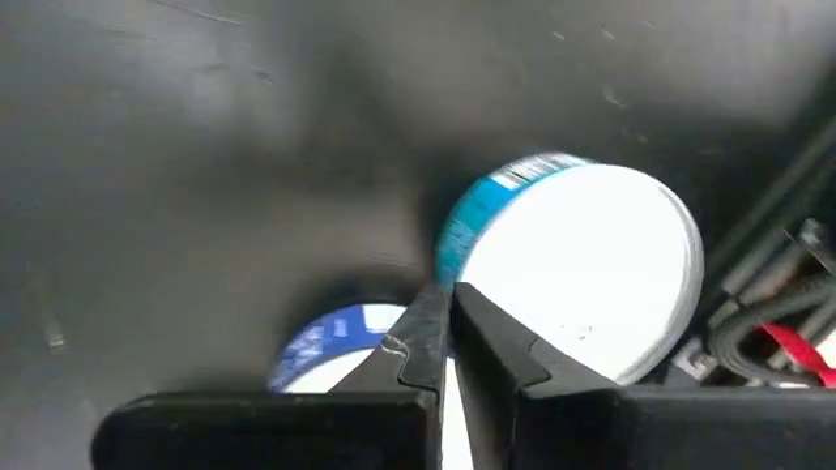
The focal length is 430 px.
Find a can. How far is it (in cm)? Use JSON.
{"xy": [570, 239], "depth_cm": 13.7}
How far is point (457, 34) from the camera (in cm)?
13.8
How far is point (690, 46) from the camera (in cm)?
15.1
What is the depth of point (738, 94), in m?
0.16
